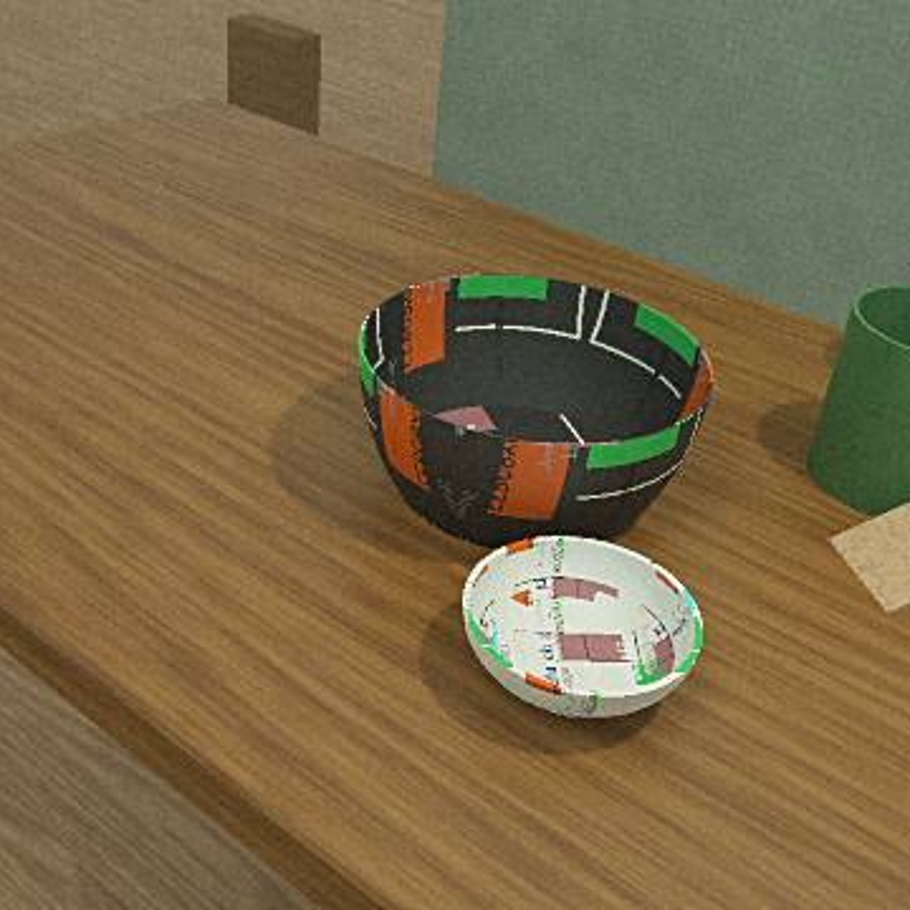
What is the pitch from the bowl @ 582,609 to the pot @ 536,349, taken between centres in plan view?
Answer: 14 centimeters
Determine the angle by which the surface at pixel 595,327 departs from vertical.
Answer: 8 degrees
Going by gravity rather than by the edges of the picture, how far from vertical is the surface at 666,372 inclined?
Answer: 10 degrees
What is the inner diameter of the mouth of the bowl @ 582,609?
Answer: 9 centimeters
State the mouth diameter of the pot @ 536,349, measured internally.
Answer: 16 centimeters
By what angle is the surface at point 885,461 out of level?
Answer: 89 degrees
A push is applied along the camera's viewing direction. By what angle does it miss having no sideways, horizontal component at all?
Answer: 57 degrees
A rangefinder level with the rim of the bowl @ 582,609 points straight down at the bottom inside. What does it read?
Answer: 3 centimeters
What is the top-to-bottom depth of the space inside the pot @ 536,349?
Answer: 7 centimeters
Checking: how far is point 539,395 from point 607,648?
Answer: 20 centimeters
